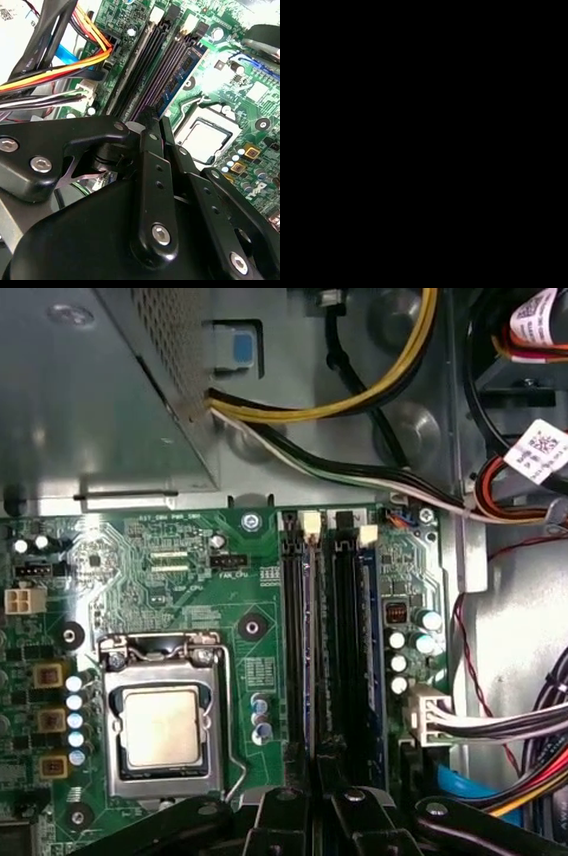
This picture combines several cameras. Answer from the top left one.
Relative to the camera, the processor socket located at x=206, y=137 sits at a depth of 19.6 centimeters.
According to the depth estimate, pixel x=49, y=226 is 6.1 centimeters from the camera.
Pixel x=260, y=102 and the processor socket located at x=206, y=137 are 5.0 centimeters apart.
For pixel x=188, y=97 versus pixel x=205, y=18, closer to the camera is pixel x=205, y=18.
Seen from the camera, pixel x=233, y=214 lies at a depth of 10.8 centimeters.
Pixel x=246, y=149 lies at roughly 20.1 centimeters from the camera.
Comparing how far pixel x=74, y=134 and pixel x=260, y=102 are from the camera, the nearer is pixel x=74, y=134.
